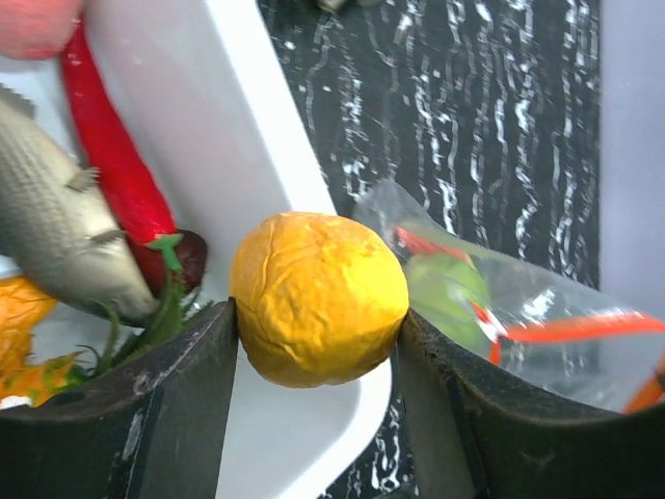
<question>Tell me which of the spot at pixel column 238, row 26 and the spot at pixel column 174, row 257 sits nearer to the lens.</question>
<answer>The spot at pixel column 238, row 26</answer>
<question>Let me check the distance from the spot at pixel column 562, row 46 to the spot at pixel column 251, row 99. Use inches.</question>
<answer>Around 24.6 inches</answer>
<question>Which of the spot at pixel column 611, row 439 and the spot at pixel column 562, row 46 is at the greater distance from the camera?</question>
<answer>The spot at pixel column 562, row 46</answer>
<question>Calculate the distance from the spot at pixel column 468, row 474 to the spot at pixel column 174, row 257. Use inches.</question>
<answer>Around 9.0 inches</answer>
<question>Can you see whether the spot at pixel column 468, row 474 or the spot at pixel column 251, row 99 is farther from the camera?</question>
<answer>The spot at pixel column 251, row 99</answer>
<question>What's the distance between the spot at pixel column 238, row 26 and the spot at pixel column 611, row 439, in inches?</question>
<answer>Around 8.0 inches</answer>
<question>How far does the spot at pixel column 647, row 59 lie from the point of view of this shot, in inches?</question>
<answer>Around 28.3 inches</answer>
